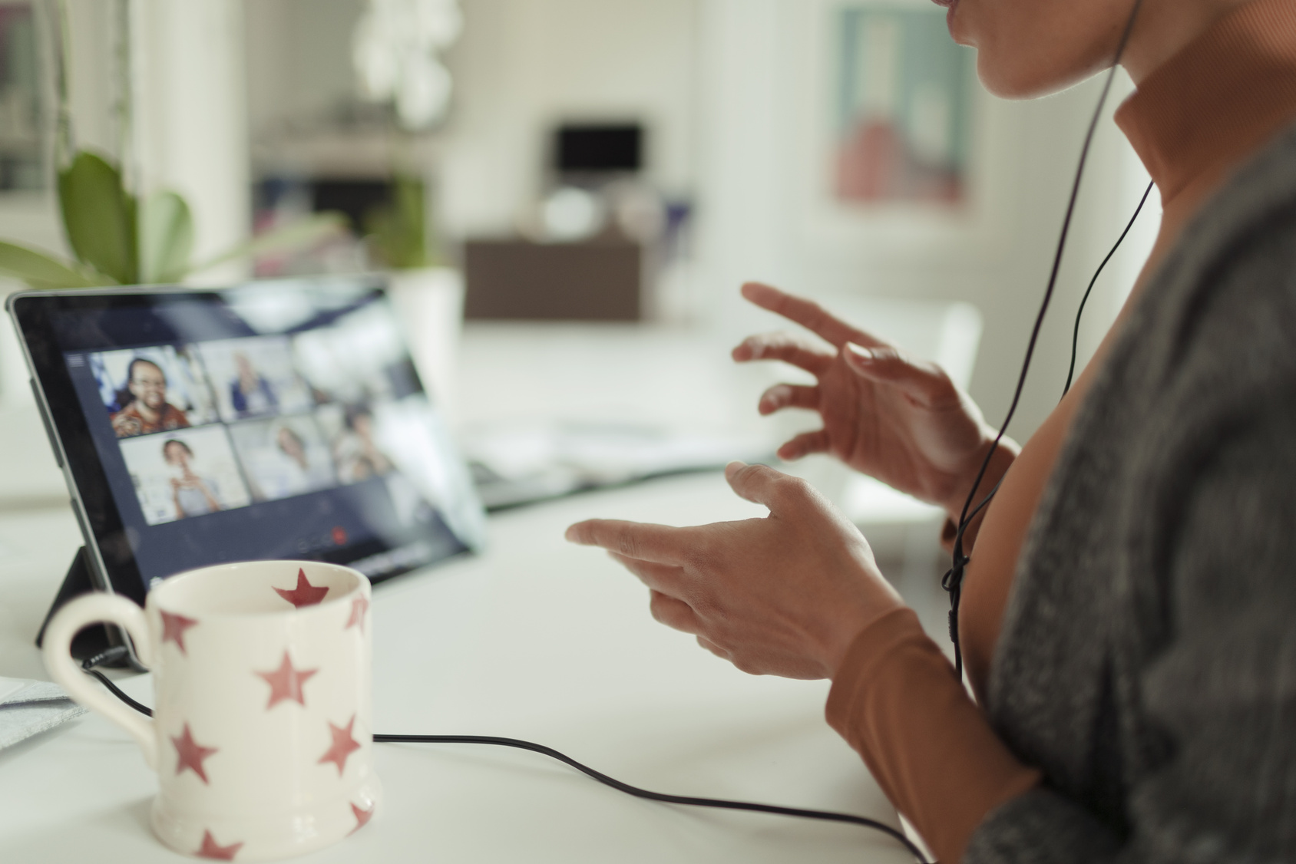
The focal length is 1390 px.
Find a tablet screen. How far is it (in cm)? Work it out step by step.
Location: (265, 429)
Endpoints: (62, 359), (478, 502)
Apparent size = √((478 − 62)² + (502 − 359)²) = 440 px
Physical size ≈ 22.6 cm
Depth = focal length × physical size / apparent size = 1390 × 22.6 / 440 = 71.4 cm
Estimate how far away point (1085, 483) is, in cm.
46.0
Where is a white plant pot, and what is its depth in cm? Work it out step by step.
Location: (431, 325)
Endpoints: (423, 268), (448, 416)
Apparent size = √((448 − 423)² + (416 − 268)²) = 150 px
Physical size ≈ 14.2 cm
Depth = focal length × physical size / apparent size = 1390 × 14.2 / 150 = 131.6 cm
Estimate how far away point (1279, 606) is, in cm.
40.3
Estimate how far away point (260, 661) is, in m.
0.485
